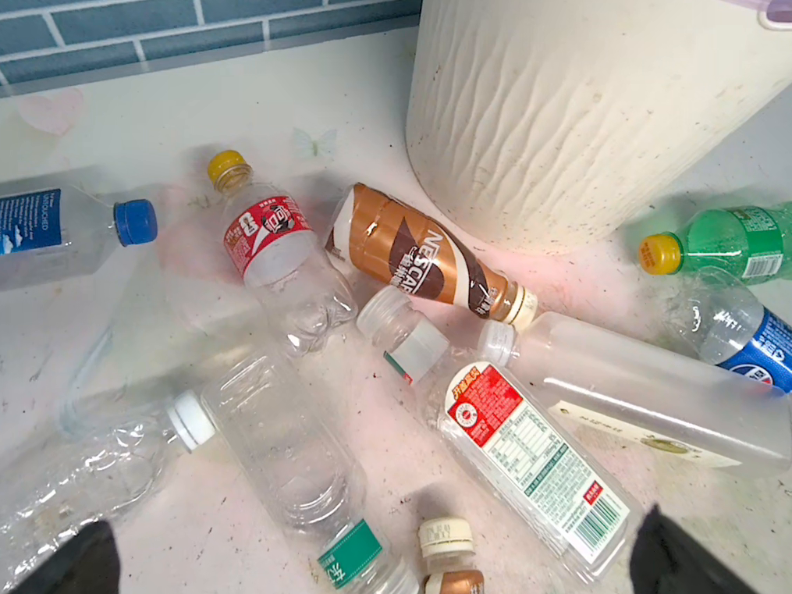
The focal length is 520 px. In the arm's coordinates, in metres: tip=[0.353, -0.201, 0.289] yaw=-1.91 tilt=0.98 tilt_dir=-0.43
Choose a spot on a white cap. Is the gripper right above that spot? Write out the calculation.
White cap: at (192, 422)
Spot straight below the gripper: (312, 553)
Gap right in the picture ≈ -0.079 m
Gap up in the picture ≈ 0.067 m
Picture right, in the arm's axes = (cos(yaw), sin(yaw)) = (cos(-1.91), sin(-1.91)) = (-0.333, -0.943)
Picture up, in the arm's axes = (-sin(yaw), cos(yaw)) = (0.943, -0.333)
Move = gap right · picture right + gap up · picture up = -0.079 · (-0.333, -0.943) + 0.067 · (0.943, -0.333) = (0.089, 0.052) m
Target = tip + move = (0.353, -0.201) + (0.089, 0.052) = (0.442, -0.149) m
Length of the move = √(0.089² + 0.052²) = 0.103 m
Lined up (within 0.02 m)? 0.103 ≥ 0.02, so no
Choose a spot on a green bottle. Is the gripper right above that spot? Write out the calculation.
Green bottle: at (769, 243)
Spot straight below the gripper: (312, 553)
Gap right in the picture ≈ 0.345 m
Gap up in the picture ≈ 0.192 m
Picture right, in the arm's axes = (cos(yaw), sin(yaw)) = (cos(-1.91), sin(-1.91)) = (-0.333, -0.943)
Picture up, in the arm's axes = (-sin(yaw), cos(yaw)) = (0.943, -0.333)
Move = gap right · picture right + gap up · picture up = 0.345 · (-0.333, -0.943) + 0.192 · (0.943, -0.333) = (0.066, -0.389) m
Target = tip + move = (0.353, -0.201) + (0.066, -0.389) = (0.419, -0.590) m
Length of the move = √(0.066² + (-0.389)²) = 0.395 m
Lined up (within 0.02 m)? 0.395 ≥ 0.02, so no
